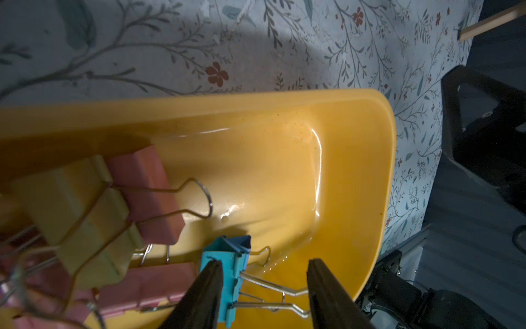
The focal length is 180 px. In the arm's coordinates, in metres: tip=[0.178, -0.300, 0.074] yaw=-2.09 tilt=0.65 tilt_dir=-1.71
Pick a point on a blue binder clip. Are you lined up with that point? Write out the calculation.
Blue binder clip: pixel (229, 250)
Where the gripper would land if lowered straight down: (219, 219)
Offset right in the picture ≈ -0.002 m
Offset up in the picture ≈ -0.013 m
Picture right, in the arm's axes = (cos(yaw), sin(yaw)) = (cos(-2.09), sin(-2.09)) = (-0.496, -0.868)
Picture up, in the arm's axes = (-sin(yaw), cos(yaw)) = (0.868, -0.496)
Move = offset right × picture right + offset up × picture up = -0.002 × (-0.496, -0.868) + (-0.013) × (0.868, -0.496) = (-0.010, 0.008) m
New position = tip + move = (0.178, -0.300) + (-0.010, 0.008) = (0.168, -0.292) m
Distance to move = √((-0.010)² + 0.008²) = 0.013 m
Lined up (within 0.02 m)? 0.013 < 0.02, so yes
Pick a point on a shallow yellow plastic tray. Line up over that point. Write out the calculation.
Shallow yellow plastic tray: pixel (291, 156)
Where the gripper would land if lowered straight down: (219, 219)
Offset right in the picture ≈ 0.070 m
Offset up in the picture ≈ 0.037 m
Picture right, in the arm's axes = (cos(yaw), sin(yaw)) = (cos(-2.09), sin(-2.09)) = (-0.496, -0.868)
Picture up, in the arm's axes = (-sin(yaw), cos(yaw)) = (0.868, -0.496)
Move = offset right × picture right + offset up × picture up = 0.070 × (-0.496, -0.868) + 0.037 × (0.868, -0.496) = (-0.003, -0.079) m
New position = tip + move = (0.178, -0.300) + (-0.003, -0.079) = (0.175, -0.379) m
Distance to move = √((-0.003)² + (-0.079)²) = 0.079 m
Lined up before the move (within 0.02 m)? 0.079 ≥ 0.02, so no
